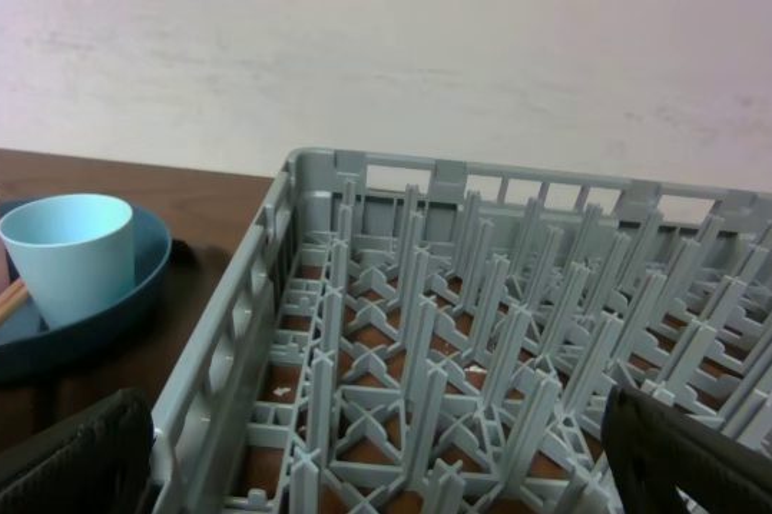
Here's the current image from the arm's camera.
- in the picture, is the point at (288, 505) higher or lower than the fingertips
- In the picture, the point at (288, 505) appears lower than the fingertips.
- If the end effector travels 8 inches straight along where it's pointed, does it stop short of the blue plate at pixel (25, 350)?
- no
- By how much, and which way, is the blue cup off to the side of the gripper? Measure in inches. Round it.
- 8 inches to the left, approximately.
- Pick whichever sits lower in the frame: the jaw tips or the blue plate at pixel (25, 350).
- In the frame, the jaw tips appear lower than the blue plate at pixel (25, 350).
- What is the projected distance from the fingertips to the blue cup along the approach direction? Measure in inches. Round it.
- Roughly 9 inches.
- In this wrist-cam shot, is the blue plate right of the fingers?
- no
